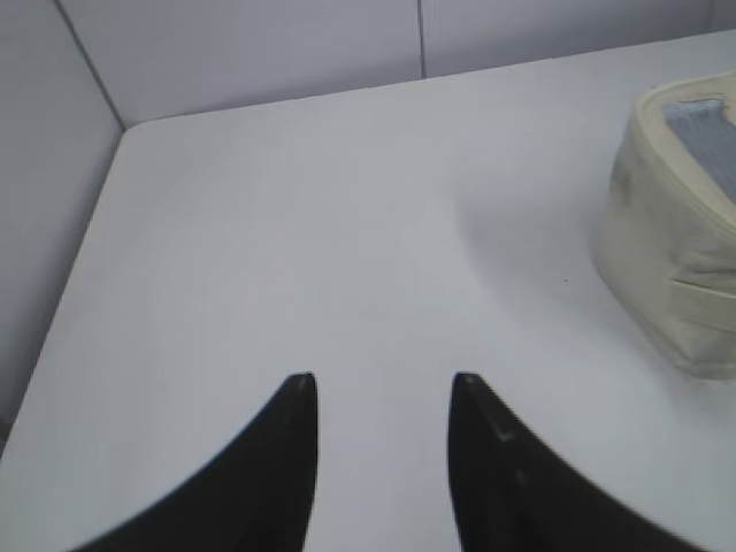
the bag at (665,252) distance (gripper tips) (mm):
302
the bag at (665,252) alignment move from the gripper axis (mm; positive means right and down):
181, 49
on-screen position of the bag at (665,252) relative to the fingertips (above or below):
above
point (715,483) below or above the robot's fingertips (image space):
below
